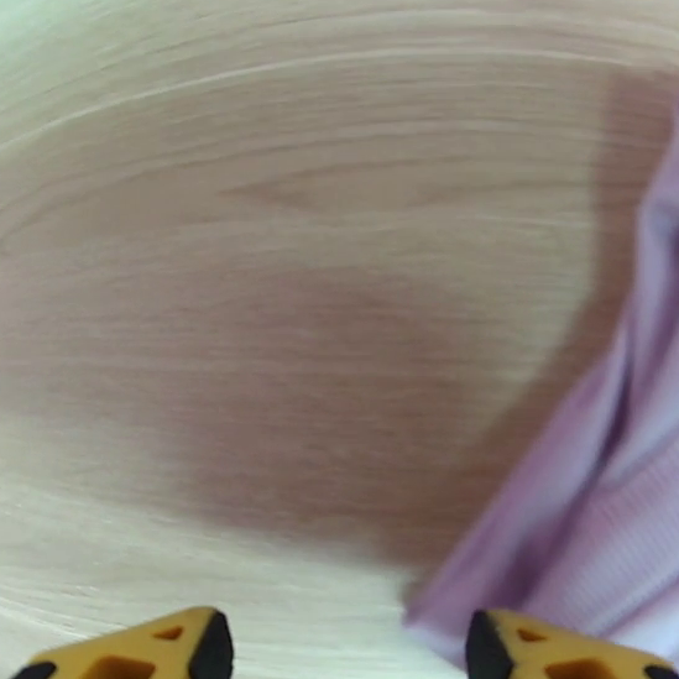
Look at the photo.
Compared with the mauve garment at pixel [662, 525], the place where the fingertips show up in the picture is lower.
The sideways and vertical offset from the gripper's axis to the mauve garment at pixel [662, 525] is 7 centimeters to the right and 2 centimeters up.
